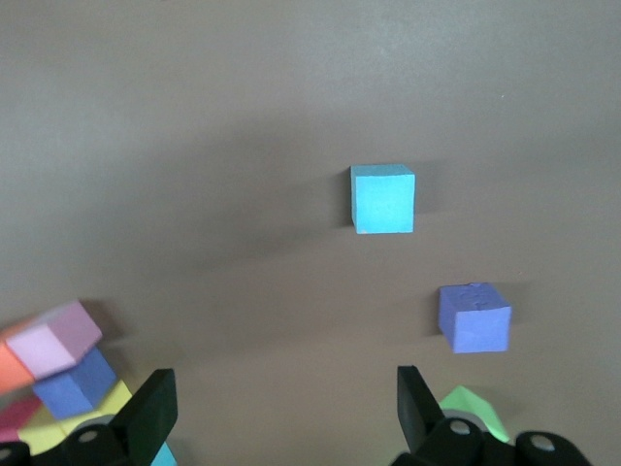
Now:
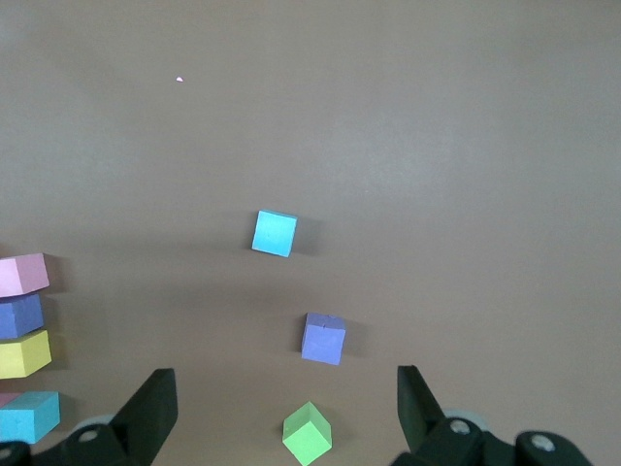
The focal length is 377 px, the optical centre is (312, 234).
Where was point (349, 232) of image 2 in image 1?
[484, 165]
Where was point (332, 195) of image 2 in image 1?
[449, 117]
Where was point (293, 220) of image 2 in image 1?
[410, 178]
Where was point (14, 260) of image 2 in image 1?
[46, 328]
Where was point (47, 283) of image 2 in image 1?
[99, 334]
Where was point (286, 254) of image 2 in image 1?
[409, 229]
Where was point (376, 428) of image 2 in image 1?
[550, 395]
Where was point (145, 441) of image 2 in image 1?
on the gripper
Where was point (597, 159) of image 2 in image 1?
out of view
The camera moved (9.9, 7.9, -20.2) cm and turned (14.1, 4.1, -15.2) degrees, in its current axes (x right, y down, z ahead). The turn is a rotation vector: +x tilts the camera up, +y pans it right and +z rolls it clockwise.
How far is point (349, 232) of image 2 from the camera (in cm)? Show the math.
In image 1: (484, 165)
Lens distortion: small
With the camera's turn undone = (484, 165) rotated by (-14.1, -4.1, 15.2) degrees = (452, 301)
Shift in x = 452 - 349 = 103 px
Pixels from centre = 452 - 312 = 140 px
Depth = (focal length * move right - pixels from centre * move ahead) / shift = (377 * 9.9 - 140 * (-20.2)) / 103 = (3732.3 - (-2828)) / 103 = 6560.3 / 103 = 63.7 cm
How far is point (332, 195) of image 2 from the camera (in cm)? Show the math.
In image 1: (449, 117)
Lens distortion: small
With the camera's turn undone = (449, 117) rotated by (-14.1, -4.1, 15.2) degrees = (428, 248)
Shift in x = 428 - 332 = 96 px
Pixels from centre = 428 - 312 = 116 px
Depth = (focal length * move right - pixels from centre * move ahead) / shift = (377 * 9.9 - 116 * (-20.2)) / 96 = (3732.3 - (-2343.2)) / 96 = 6075.5 / 96 = 63.3 cm
